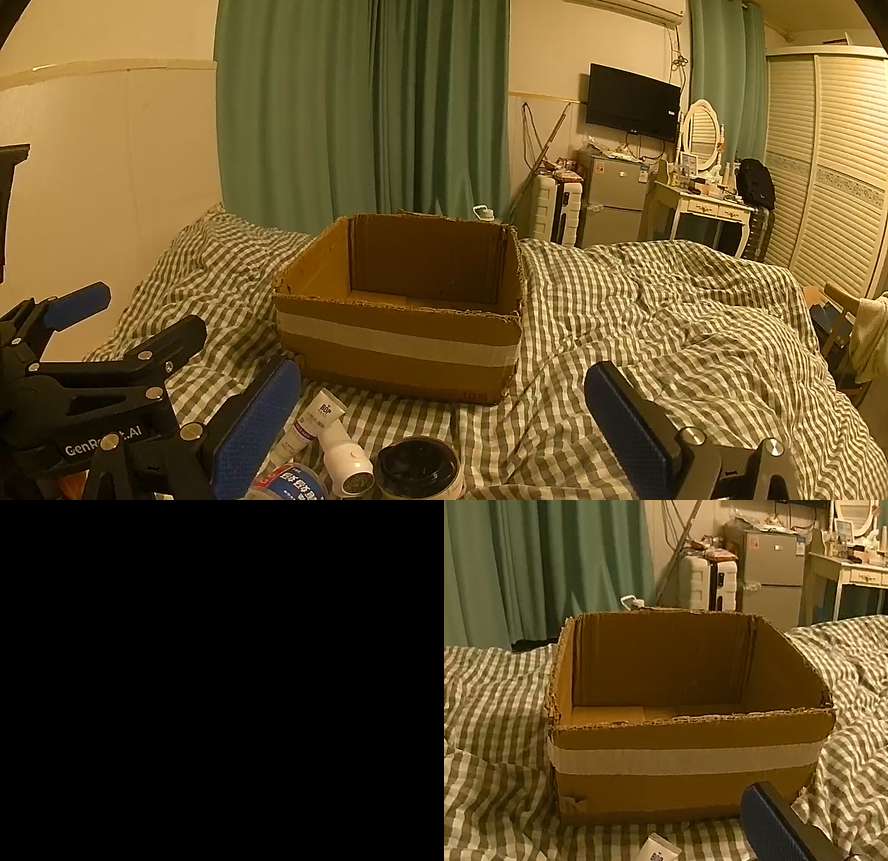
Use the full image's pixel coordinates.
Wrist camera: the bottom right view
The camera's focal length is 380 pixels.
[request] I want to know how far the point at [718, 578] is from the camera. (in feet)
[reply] 6.5 ft
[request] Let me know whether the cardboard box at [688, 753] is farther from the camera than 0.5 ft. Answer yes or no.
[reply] Yes
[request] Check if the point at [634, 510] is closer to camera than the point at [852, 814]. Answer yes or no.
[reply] No
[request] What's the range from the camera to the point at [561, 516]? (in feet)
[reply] 6.9 ft
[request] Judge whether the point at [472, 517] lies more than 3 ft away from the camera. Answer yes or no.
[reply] Yes
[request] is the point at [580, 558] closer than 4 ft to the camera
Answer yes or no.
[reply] No
